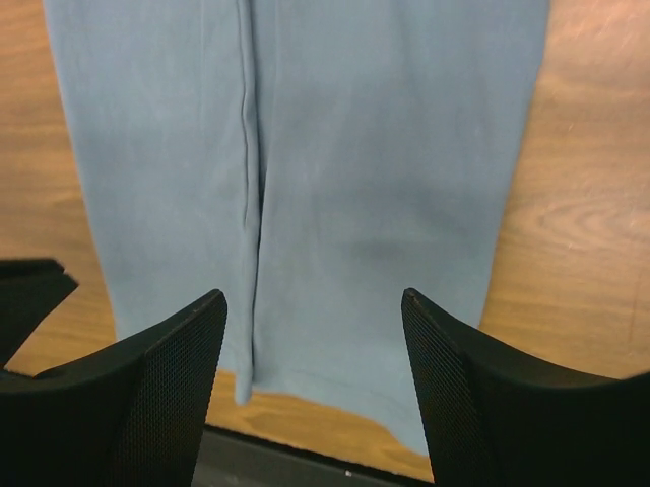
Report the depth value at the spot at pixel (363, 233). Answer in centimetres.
21.5 centimetres.
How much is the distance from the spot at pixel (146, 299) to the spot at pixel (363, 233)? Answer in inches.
6.9 inches.
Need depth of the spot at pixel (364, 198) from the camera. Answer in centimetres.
20.8 centimetres.
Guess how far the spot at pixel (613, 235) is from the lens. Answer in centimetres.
17.7 centimetres.
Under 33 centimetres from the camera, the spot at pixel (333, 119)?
Yes.
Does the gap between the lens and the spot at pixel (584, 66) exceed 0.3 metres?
No.
